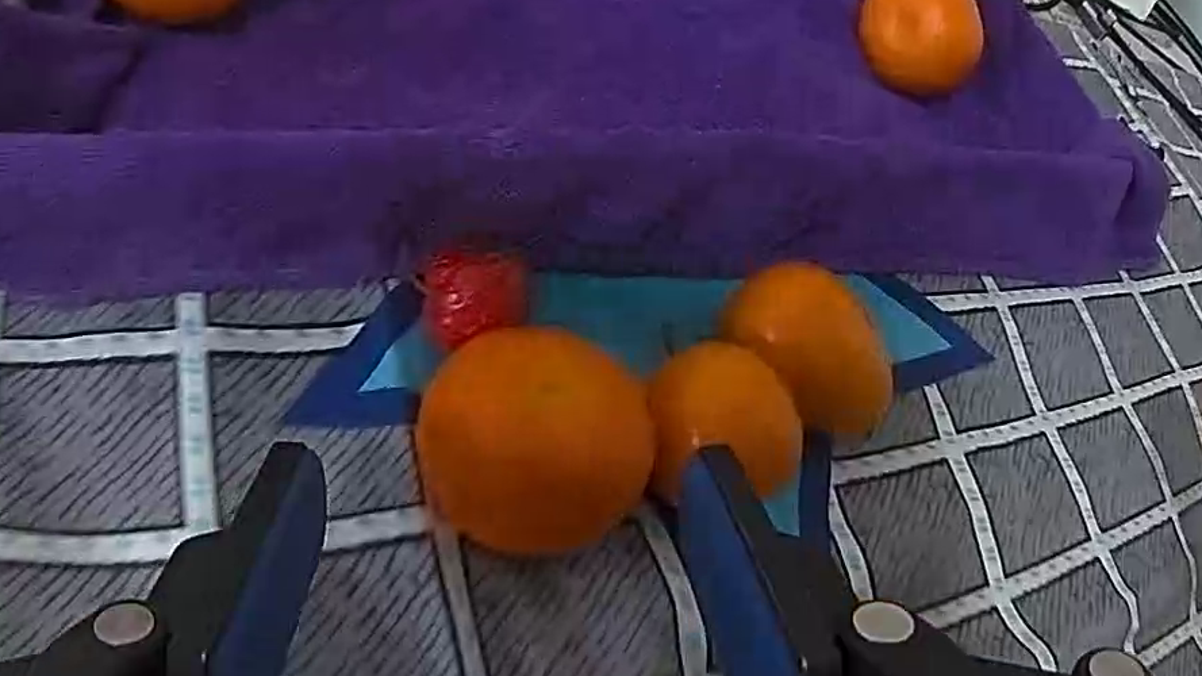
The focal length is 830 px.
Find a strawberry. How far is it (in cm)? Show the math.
Pixel: (476, 295)
Opposite edges: (422, 312), (526, 271)
Span in pixels = √((526 − 422)² + (312 − 271)²) = 112 px
Actual span ≈ 2.1 cm
Depth = focal length × actual span / span in pixels = 830 × 2.1 / 112 = 15.6 cm
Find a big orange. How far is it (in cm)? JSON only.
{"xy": [537, 444], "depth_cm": 12.7}
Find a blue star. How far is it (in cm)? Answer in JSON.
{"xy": [381, 356], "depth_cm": 15.6}
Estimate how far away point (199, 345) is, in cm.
14.8
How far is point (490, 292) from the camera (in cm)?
15.0
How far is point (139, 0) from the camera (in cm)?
17.2
